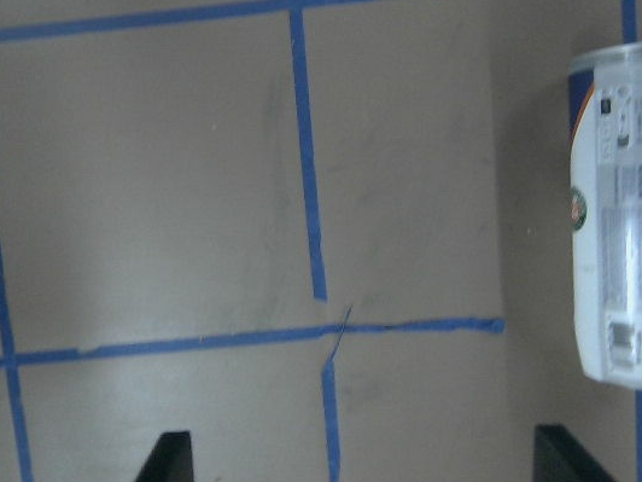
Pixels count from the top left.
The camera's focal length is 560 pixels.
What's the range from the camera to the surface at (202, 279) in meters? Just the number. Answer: 0.42
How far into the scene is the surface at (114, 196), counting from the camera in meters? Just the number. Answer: 0.41
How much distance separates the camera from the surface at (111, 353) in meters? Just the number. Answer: 0.43
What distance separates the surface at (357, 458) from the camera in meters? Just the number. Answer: 0.43
